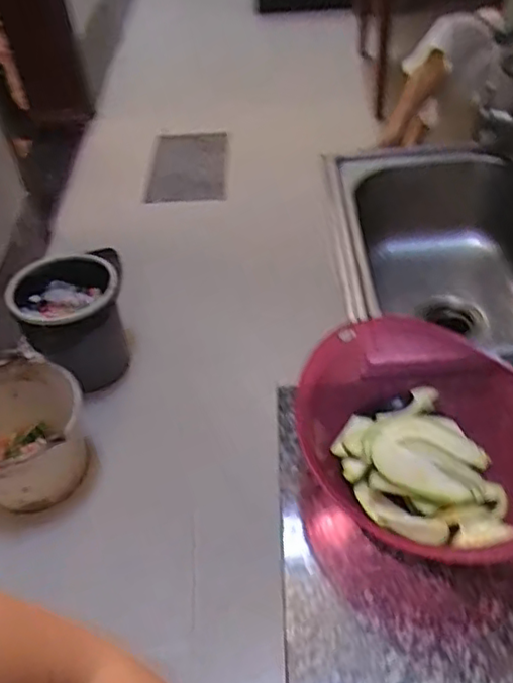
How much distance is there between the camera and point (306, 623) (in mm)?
553

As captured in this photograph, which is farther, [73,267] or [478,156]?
[73,267]

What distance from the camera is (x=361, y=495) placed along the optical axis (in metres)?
0.62

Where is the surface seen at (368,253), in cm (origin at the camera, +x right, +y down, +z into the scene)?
(20.3, -15.9, 115.9)

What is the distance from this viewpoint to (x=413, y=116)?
1932 millimetres

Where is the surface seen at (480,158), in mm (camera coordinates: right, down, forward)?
(363, -296, 1032)

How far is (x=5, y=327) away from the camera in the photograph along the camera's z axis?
1.67 meters

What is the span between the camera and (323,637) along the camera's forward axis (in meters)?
0.55

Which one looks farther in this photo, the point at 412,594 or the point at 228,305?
the point at 228,305

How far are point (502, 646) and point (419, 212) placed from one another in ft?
2.47

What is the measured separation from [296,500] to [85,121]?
213.5 cm

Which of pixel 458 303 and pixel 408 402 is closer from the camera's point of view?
pixel 408 402

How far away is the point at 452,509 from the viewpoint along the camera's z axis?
1.865 ft

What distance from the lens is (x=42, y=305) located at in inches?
65.20

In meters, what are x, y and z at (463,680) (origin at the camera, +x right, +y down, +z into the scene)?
(0.172, 0.282, 0.515)

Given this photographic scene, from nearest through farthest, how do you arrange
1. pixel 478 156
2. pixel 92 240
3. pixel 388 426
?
pixel 388 426
pixel 478 156
pixel 92 240

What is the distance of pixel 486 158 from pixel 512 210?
11.9 centimetres

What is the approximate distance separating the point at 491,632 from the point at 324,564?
0.16 m

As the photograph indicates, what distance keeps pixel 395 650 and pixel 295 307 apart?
1620 mm

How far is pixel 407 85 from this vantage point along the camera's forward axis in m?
1.87

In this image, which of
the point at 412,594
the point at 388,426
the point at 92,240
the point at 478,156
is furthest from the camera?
the point at 92,240

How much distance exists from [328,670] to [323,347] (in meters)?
0.29

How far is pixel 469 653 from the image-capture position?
528mm
